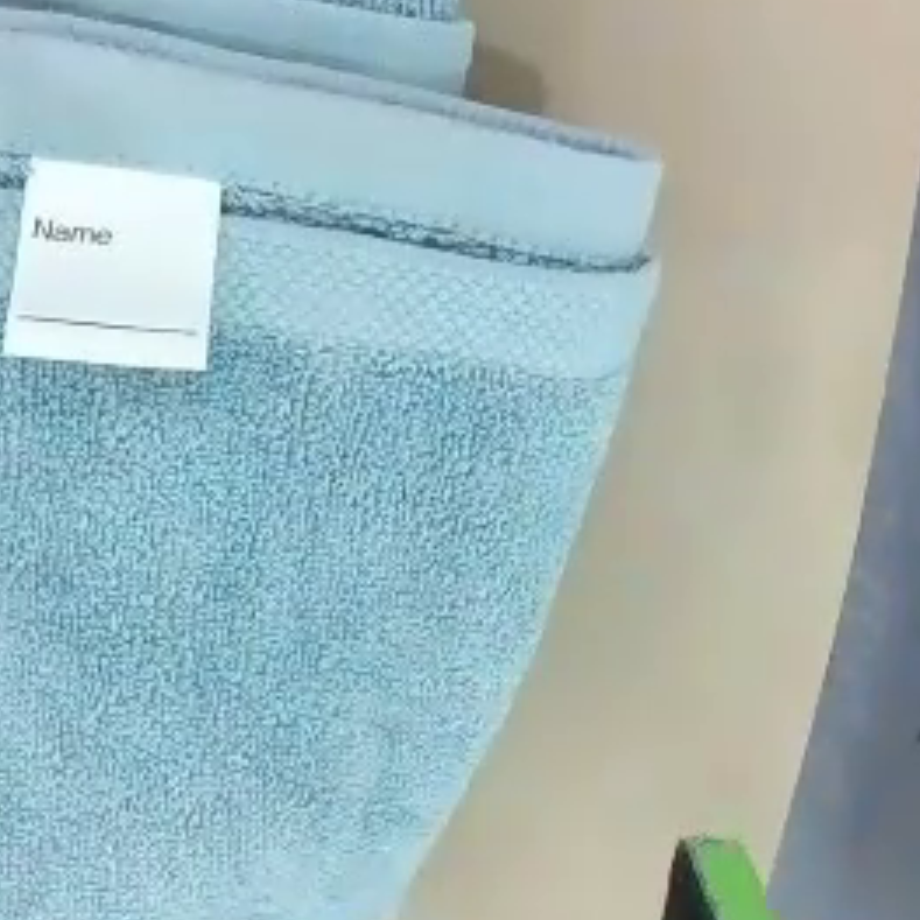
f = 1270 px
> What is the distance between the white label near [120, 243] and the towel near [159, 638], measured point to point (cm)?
Looks like 7.3 cm.
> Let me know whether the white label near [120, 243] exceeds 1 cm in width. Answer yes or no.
yes
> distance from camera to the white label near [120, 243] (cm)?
Maybe 20.0 cm.
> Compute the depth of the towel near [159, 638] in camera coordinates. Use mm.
Roughly 229 mm.
